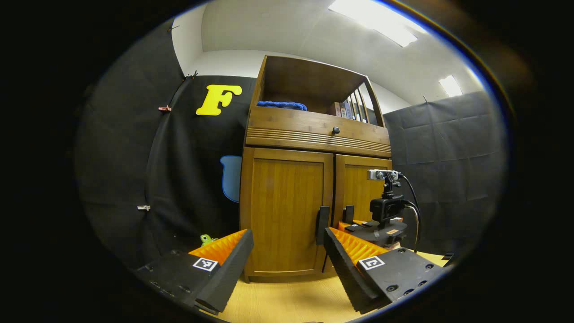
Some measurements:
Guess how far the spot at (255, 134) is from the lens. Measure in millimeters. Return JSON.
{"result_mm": 432}
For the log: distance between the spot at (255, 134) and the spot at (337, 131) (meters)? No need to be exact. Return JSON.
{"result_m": 0.27}
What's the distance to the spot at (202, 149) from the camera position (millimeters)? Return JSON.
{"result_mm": 779}
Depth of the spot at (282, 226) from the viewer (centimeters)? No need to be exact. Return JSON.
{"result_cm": 41}
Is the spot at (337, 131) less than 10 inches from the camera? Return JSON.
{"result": false}
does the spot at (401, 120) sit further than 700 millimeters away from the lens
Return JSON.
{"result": true}
